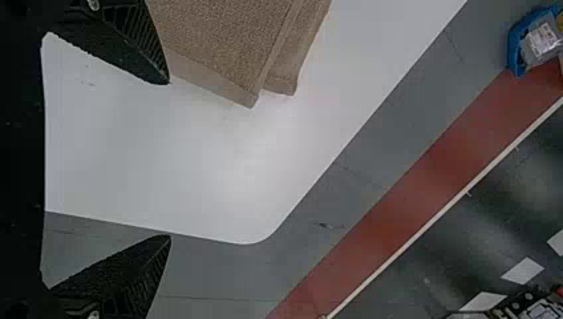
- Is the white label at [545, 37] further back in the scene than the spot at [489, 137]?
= No.
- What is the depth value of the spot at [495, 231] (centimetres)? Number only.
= 349.4
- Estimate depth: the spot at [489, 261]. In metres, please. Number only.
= 4.169
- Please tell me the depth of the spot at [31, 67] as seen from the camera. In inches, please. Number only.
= 3.8
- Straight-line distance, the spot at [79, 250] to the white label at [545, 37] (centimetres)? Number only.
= 243.4
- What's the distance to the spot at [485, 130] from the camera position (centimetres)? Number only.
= 202.2
